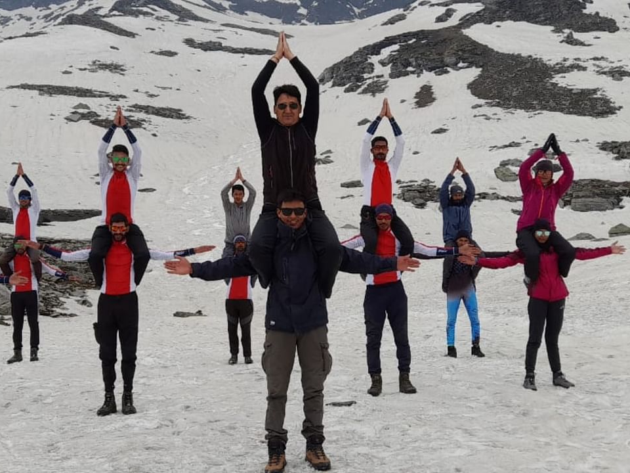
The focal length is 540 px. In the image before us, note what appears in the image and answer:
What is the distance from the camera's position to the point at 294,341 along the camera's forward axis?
447 centimetres

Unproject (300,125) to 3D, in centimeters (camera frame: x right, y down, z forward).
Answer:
(-13, -97, 470)

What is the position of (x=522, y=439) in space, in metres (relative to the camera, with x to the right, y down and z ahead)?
(1.91, 1.87, 5.08)

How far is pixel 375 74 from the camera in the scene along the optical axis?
64.9 m

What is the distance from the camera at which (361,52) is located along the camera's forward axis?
71.3 m

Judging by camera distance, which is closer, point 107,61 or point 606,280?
point 606,280

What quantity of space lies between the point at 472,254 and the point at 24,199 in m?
7.41

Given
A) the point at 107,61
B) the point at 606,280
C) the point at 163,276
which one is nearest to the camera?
the point at 606,280

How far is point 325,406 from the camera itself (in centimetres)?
607

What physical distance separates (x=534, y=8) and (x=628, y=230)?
68.3 m

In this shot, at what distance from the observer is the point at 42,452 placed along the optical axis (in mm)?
4744

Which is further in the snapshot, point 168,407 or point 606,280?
point 606,280

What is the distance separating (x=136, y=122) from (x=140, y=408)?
165 ft

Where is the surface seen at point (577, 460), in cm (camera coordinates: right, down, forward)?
(217, 186, 459)

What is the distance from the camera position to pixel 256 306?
15.9m

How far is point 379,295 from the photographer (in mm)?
6520

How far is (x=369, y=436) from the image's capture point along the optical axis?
5156 mm

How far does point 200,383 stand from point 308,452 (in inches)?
129

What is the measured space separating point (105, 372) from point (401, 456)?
3.36 metres

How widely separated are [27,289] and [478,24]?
259 ft

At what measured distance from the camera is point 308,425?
175 inches

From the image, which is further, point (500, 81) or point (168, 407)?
point (500, 81)

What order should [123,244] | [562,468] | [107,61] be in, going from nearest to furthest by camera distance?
1. [562,468]
2. [123,244]
3. [107,61]
